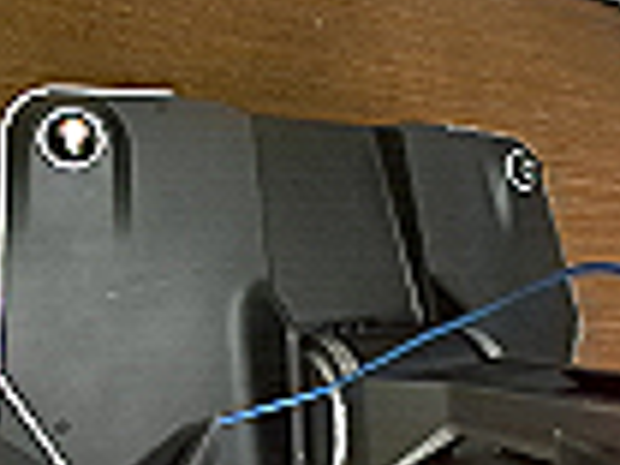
How much distance separates the camera from the spot at pixel 241,372?

About 47.3 cm

what depth is the spot at pixel 98,378 at

About 43.2 cm

Distance, the spot at pixel 98,80 to the spot at pixel 241,372?

About 35.3 cm

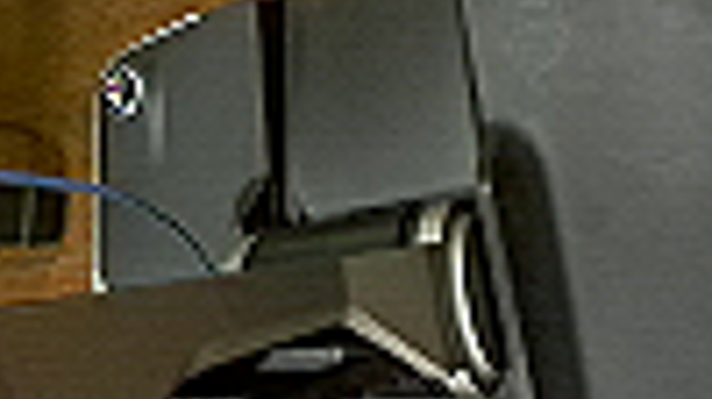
How much distance separates the camera from the spot at pixel 138,224?

About 64.5 cm

what depth is the spot at pixel 708,345 at

About 41.6 cm

Distance, the spot at pixel 459,345 to the spot at pixel 644,281?

About 13.2 cm

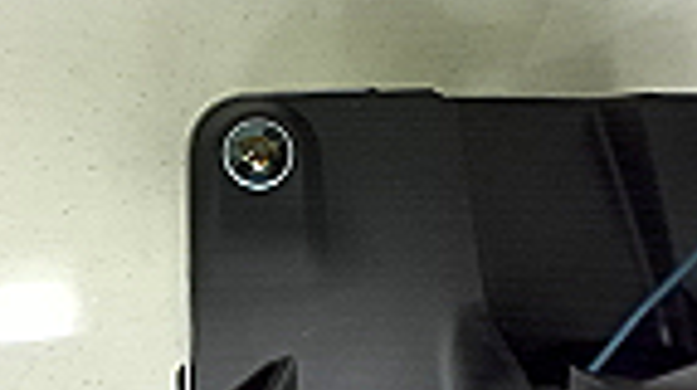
How much distance separates the camera from the spot at pixel 226,372?

About 31.9 cm

what depth is the spot at pixel 650,168 at

About 41.6 cm

Distance, the spot at pixel 226,372 to the spot at pixel 650,168?

About 41.7 cm

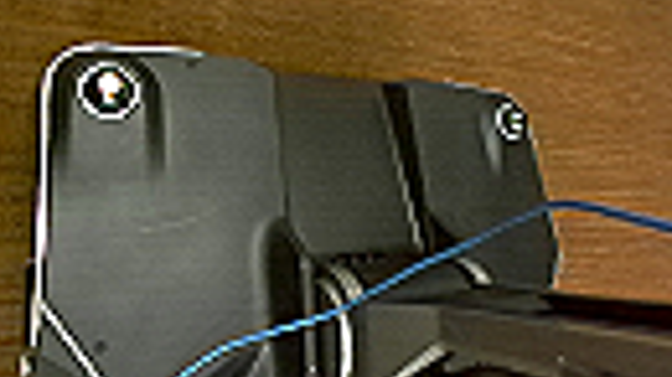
How much distance separates the camera from the spot at pixel 255,121?

About 51.7 cm

what depth is the spot at pixel 162,291 at

About 43.8 cm

Distance, the spot at pixel 292,229 to the spot at pixel 359,203?

About 12.7 cm

